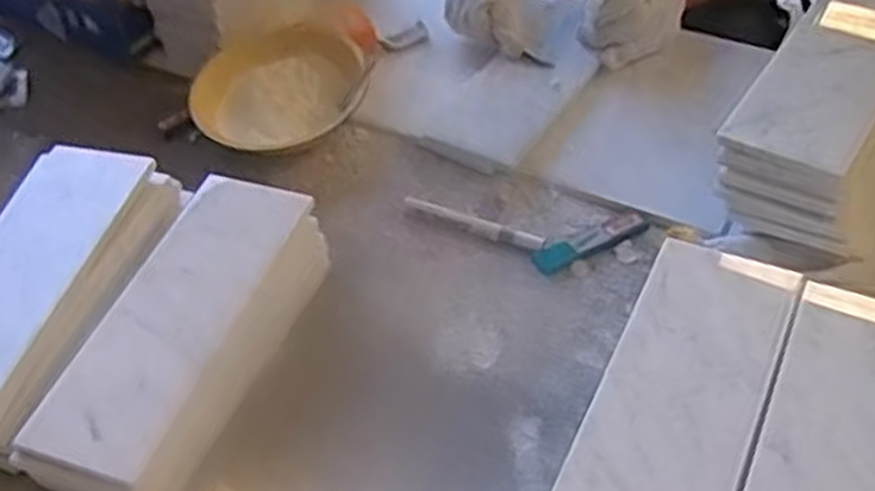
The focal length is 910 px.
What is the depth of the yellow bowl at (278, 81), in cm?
97.0
